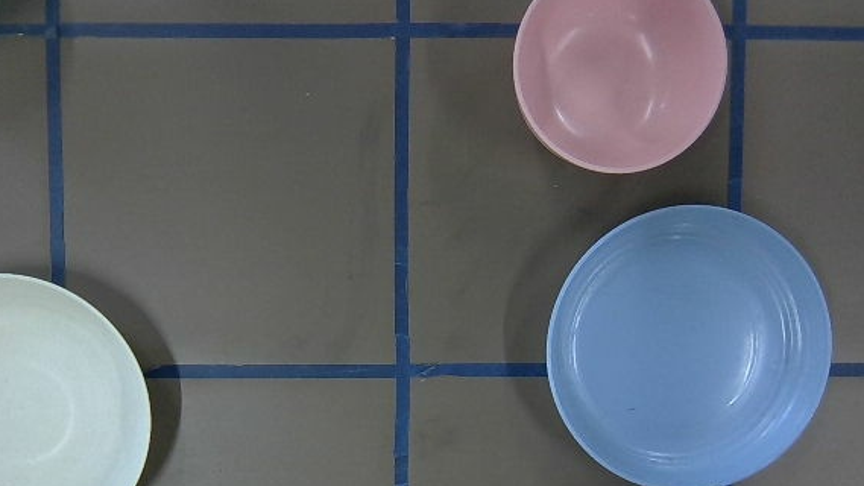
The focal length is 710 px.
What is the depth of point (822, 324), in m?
0.490
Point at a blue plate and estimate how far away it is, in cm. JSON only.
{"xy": [691, 327], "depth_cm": 51.0}
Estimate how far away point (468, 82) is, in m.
0.499
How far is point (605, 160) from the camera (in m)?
0.474
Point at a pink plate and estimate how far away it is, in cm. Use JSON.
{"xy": [620, 49], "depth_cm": 49.0}
